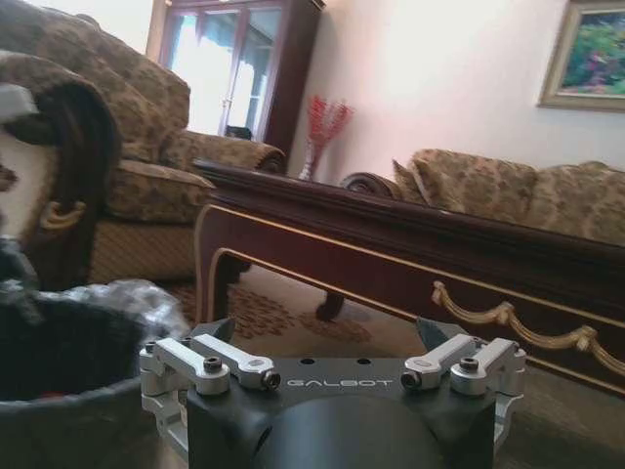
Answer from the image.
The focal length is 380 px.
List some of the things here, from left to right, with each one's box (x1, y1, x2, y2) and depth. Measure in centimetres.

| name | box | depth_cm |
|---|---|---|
| beige floral sofa | [0, 0, 286, 288] | 116.0 |
| wooden glass cabinet | [159, 0, 324, 153] | 314.9 |
| patterned rug | [160, 267, 625, 469] | 109.9 |
| dark wooden coffee table | [195, 162, 625, 396] | 56.9 |
| vase | [299, 143, 324, 182] | 299.2 |
| beige floral sofa | [342, 149, 625, 245] | 199.2 |
| framed painting | [539, 0, 625, 112] | 224.1 |

